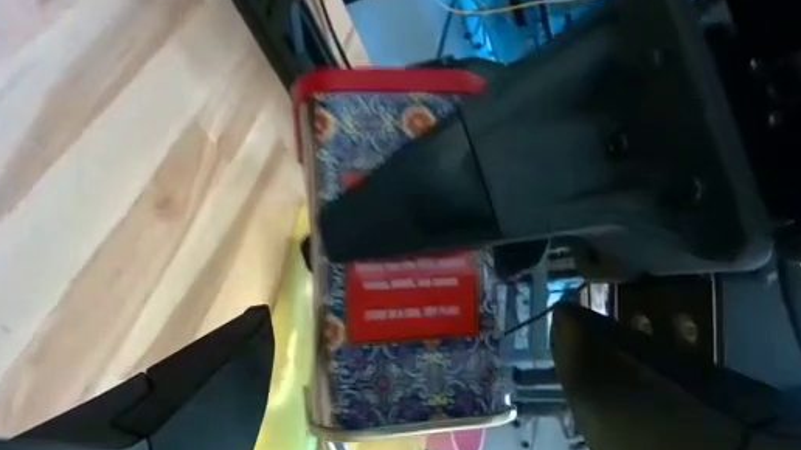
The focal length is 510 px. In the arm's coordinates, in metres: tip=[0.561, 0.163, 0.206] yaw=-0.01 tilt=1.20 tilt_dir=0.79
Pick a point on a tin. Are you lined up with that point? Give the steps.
Tin: pixel (404, 273)
Going straight down, the gripper lands at: (426, 332)
Error right in the picture ≈ -0.008 m
Error up in the picture ≈ 0.011 m
Picture right, in the arm's axes = (cos(yaw), sin(yaw)) = (cos(-0.01), sin(-0.01)) = (1.000, -0.010)
Picture up, in the arm's axes = (-sin(yaw), cos(yaw)) = (0.010, 1.000)
Move = error right × picture right + error up × picture up = -0.008 × (1.000, -0.010) + 0.011 × (0.010, 1.000) = (-0.008, 0.011) m
Goal = tip + move = (0.561, 0.163) + (-0.008, 0.011) = (0.553, 0.174) m
Distance to move = √((-0.008)² + 0.011²) = 0.014 m
Lined up (within 0.02 m)? 0.014 < 0.02, so yes
